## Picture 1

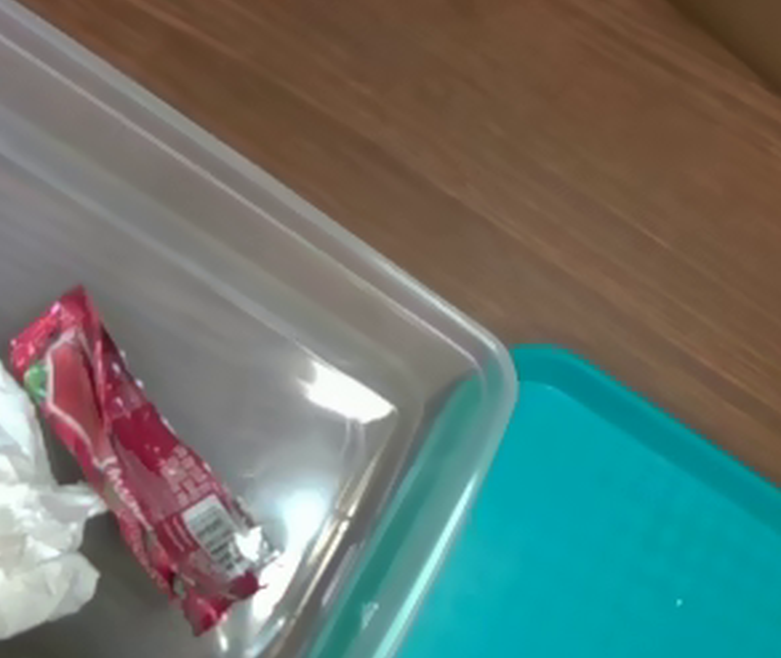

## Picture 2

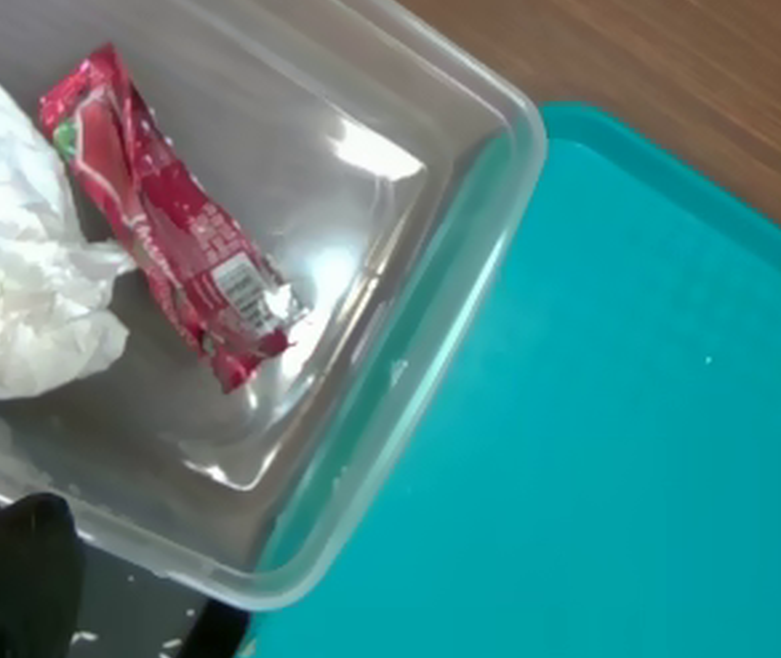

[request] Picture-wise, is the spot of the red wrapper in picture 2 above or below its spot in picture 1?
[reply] above
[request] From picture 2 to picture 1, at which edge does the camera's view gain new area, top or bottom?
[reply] top
